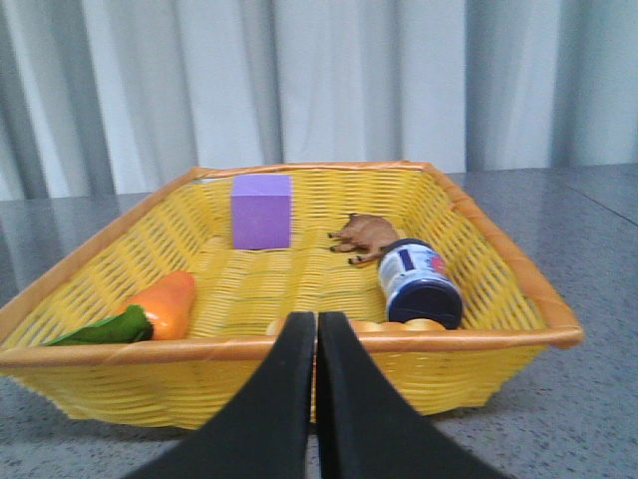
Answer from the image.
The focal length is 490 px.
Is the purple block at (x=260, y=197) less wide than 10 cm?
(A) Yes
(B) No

(A)

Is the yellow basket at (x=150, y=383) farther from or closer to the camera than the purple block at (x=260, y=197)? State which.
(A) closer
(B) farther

(A)

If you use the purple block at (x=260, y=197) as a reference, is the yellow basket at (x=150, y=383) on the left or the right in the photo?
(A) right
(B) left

(B)

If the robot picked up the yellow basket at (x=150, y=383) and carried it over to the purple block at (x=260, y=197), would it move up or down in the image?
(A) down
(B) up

(B)

